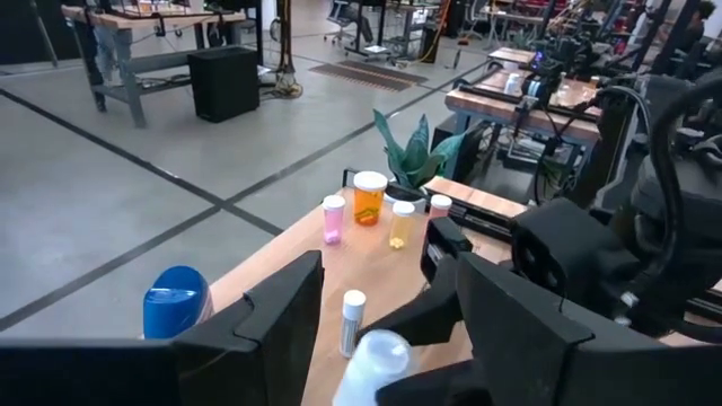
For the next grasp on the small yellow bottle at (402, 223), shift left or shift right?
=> right
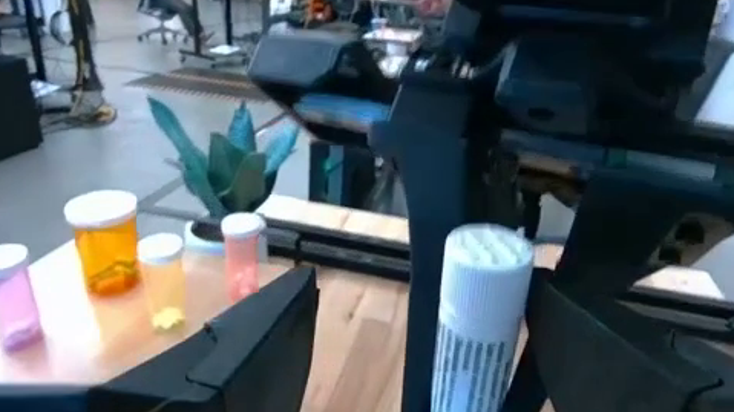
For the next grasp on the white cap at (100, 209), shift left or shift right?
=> left
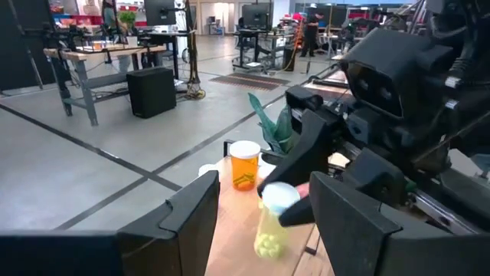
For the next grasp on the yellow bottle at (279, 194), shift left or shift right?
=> right
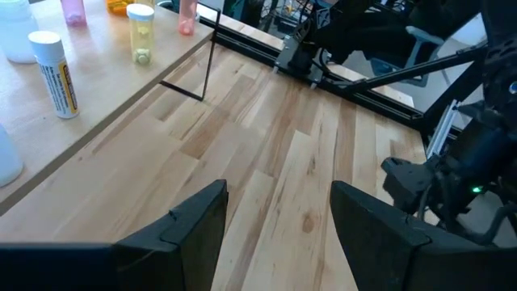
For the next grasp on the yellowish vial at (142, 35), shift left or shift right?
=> left
